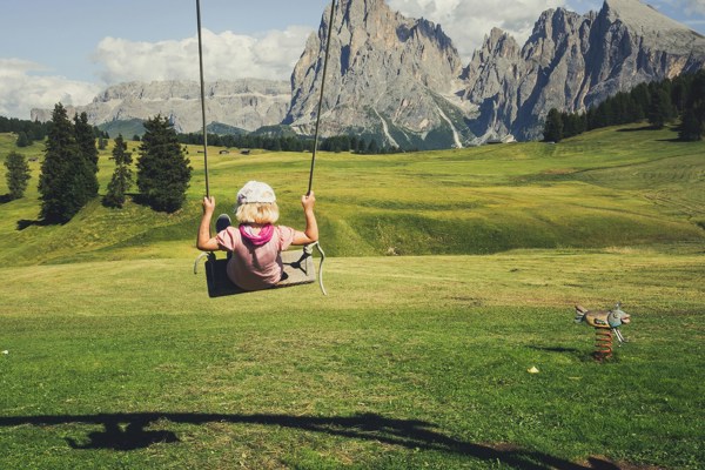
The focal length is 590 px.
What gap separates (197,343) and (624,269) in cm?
3798

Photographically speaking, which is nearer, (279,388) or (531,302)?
(279,388)

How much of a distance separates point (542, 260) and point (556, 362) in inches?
1581

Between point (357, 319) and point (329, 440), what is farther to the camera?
point (357, 319)

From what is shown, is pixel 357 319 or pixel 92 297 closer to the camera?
pixel 357 319

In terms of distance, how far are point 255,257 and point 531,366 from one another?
13.7 m

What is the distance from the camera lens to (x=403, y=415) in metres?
16.8

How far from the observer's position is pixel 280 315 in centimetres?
3638

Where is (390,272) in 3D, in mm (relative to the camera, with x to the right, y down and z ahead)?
(3436, 3330, 53500)

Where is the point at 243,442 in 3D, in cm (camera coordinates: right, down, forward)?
(-271, 518, 1484)

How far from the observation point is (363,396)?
18.8 meters

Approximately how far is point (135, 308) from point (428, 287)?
68.7ft

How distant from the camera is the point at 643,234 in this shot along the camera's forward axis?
77.9 meters

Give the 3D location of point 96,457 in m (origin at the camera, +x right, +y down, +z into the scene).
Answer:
(-6.07, 5.29, 14.12)

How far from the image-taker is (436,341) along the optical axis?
88.7ft

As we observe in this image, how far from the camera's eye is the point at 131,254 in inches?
2844

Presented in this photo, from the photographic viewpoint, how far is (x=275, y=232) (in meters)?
11.7

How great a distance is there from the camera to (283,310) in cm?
3809

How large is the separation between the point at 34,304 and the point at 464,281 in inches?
1253

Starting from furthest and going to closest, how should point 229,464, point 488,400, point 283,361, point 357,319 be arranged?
point 357,319
point 283,361
point 488,400
point 229,464

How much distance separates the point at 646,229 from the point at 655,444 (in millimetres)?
72988

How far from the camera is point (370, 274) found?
5159 centimetres

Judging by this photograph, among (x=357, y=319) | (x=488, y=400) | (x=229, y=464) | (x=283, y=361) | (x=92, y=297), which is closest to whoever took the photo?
(x=229, y=464)
